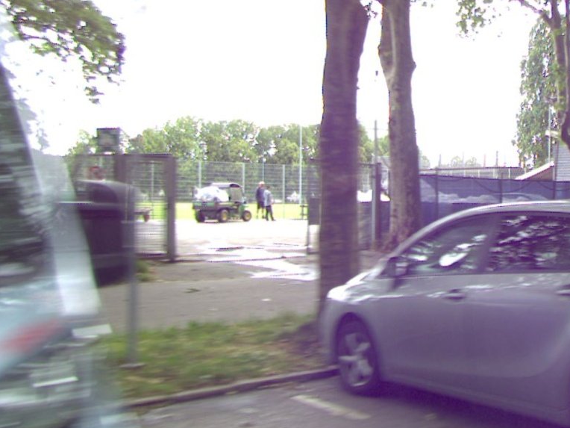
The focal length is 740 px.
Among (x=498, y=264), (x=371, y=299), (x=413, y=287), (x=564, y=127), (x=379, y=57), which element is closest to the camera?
(x=498, y=264)

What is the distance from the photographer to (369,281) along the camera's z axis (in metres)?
6.39

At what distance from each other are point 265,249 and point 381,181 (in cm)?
339

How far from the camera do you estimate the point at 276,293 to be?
11.7 metres

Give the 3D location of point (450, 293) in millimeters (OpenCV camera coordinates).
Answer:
(1227, 573, 5385)

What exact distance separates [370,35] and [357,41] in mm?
153

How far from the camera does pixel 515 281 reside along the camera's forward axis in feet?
15.8

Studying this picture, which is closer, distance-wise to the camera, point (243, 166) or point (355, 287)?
point (355, 287)

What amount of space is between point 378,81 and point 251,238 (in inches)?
283

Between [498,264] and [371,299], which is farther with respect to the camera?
[371,299]

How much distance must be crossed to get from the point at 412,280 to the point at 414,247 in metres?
0.29

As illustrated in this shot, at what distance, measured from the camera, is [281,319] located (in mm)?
9156

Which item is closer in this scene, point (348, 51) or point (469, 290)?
point (469, 290)

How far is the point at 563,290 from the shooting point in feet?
14.6

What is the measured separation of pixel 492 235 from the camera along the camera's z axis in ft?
16.9

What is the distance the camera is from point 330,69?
798 cm

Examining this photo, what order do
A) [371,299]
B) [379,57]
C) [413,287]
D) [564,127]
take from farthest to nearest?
1. [564,127]
2. [379,57]
3. [371,299]
4. [413,287]

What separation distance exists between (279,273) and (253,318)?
4.71m

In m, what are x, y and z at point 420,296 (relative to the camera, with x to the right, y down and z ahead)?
(1.05, 0.61, 5.64)

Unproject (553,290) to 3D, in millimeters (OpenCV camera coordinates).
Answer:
(1710, 474, 4517)

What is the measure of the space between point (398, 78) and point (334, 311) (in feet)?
38.6

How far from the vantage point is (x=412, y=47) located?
1754cm

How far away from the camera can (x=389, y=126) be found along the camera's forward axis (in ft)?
58.7
